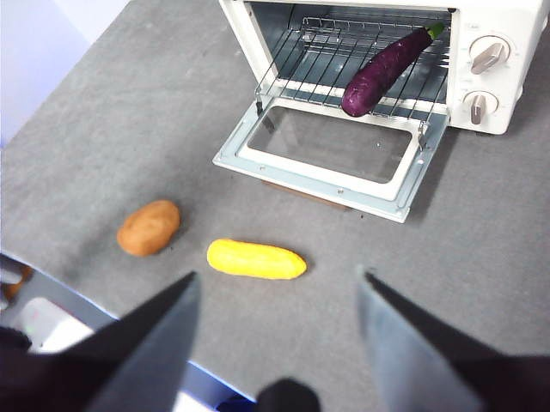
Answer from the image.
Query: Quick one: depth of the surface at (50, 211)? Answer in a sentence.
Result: The scene depth at the surface at (50, 211) is 685 mm.
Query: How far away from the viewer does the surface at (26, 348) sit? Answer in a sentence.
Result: The surface at (26, 348) appears at a camera distance of 550 mm.
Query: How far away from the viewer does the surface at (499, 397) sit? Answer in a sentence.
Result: Judging by eye, the surface at (499, 397) is 63 mm from the camera.
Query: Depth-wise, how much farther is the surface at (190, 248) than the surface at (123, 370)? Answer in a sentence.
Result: The camera's distance to the surface at (190, 248) is greater than its distance to the surface at (123, 370) by 488 mm.
